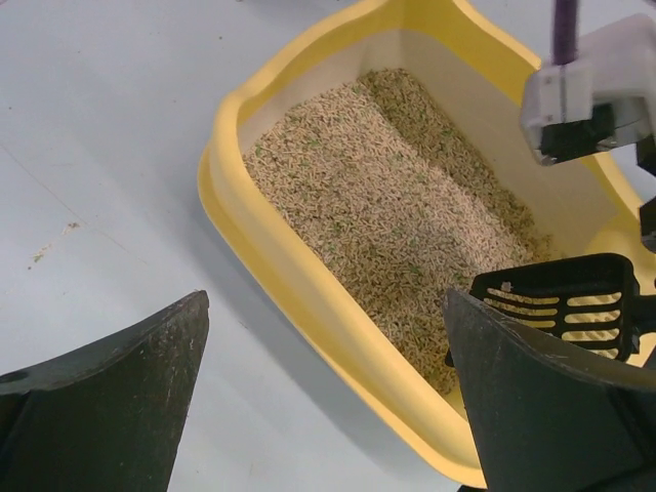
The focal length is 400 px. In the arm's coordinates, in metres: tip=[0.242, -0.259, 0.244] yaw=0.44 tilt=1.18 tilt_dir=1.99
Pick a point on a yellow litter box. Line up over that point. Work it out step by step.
Yellow litter box: at (473, 67)
Spot straight below the gripper: (319, 333)
Error right in the image ≈ 0.140 m
Error up in the image ≈ 0.236 m
Image right, in the arm's axes = (cos(yaw), sin(yaw)) = (cos(0.44), sin(0.44)) = (0.905, 0.426)
Image up, in the arm's axes = (-sin(yaw), cos(yaw)) = (-0.426, 0.905)
Move = error right × image right + error up × image up = 0.140 × (0.905, 0.426) + 0.236 × (-0.426, 0.905) = (0.026, 0.273) m
Goal = tip + move = (0.242, -0.259) + (0.026, 0.273) = (0.268, 0.014) m
Distance to move = √(0.026² + 0.273²) = 0.274 m
Lined up before moving (within 0.02 m)? 0.274 ≥ 0.02, so no
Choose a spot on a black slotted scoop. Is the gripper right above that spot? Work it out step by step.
Black slotted scoop: at (584, 299)
Spot straight below the gripper: (319, 333)
Error right in the image ≈ 0.191 m
Error up in the image ≈ 0.022 m
Image right, in the arm's axes = (cos(yaw), sin(yaw)) = (cos(0.44), sin(0.44)) = (0.905, 0.426)
Image up, in the arm's axes = (-sin(yaw), cos(yaw)) = (-0.426, 0.905)
Move = error right × image right + error up × image up = 0.191 × (0.905, 0.426) + 0.022 × (-0.426, 0.905) = (0.163, 0.101) m
Goal = tip + move = (0.242, -0.259) + (0.163, 0.101) = (0.405, -0.158) m
Distance to move = √(0.163² + 0.101²) = 0.192 m
Lined up (within 0.02 m)? 0.192 ≥ 0.02, so no
